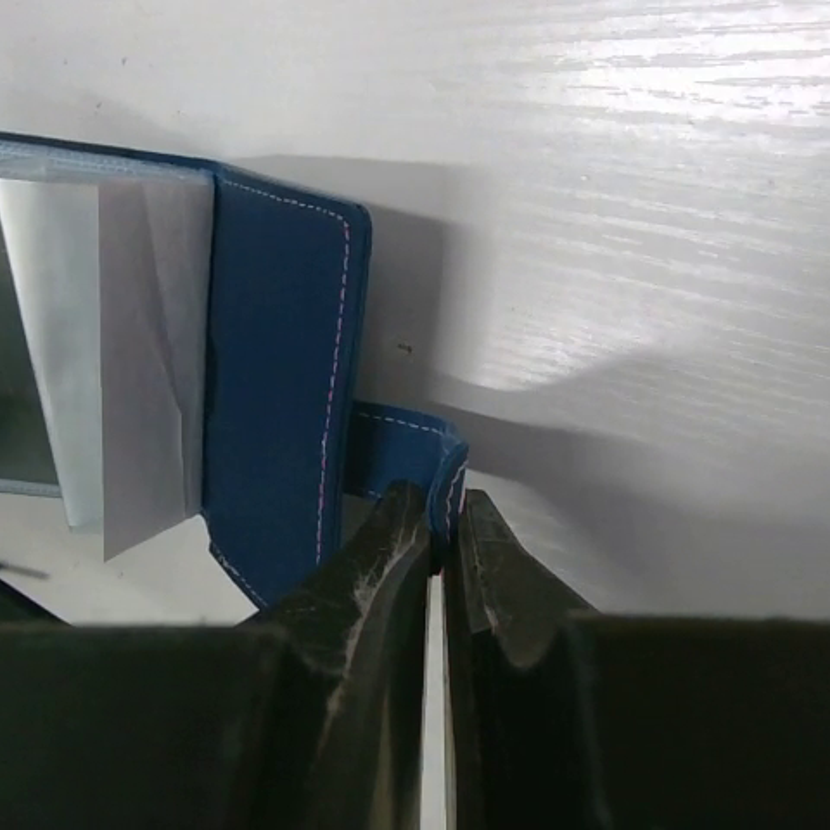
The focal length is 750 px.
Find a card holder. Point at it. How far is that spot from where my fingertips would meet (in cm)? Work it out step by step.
Where the fingertips would meet: pixel (438, 503), depth: about 14.9 cm
Card holder: pixel (244, 396), depth: about 18.0 cm
Forward = object depth - fingertip depth = 18.0 - 14.9 = 3.1 cm
Right of the fingertips: about -4.7 cm
Down from the fingertips: about -2.2 cm
Straight-line distance = sqrt(forward^2 + right^2 + down^2) = sqrt(3.1^2 + (-4.7)^2 + (-2.2)^2) = 6.0 cm
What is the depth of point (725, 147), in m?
0.128
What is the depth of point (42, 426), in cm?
19.7
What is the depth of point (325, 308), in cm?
15.4
